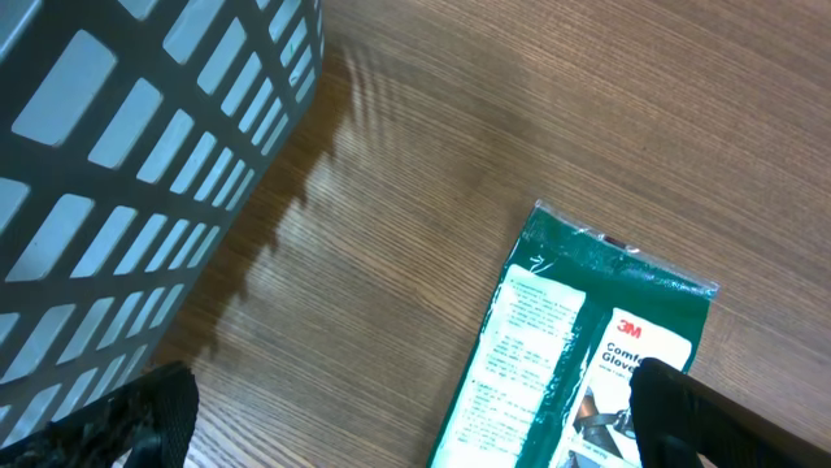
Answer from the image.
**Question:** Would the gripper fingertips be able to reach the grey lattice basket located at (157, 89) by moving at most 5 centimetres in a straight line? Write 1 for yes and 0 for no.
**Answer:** 0

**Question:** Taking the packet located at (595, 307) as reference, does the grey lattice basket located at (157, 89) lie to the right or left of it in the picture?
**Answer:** left

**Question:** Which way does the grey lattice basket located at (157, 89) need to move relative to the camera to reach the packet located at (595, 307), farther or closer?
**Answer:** farther

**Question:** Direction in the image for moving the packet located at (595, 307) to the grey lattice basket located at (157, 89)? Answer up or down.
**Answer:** up

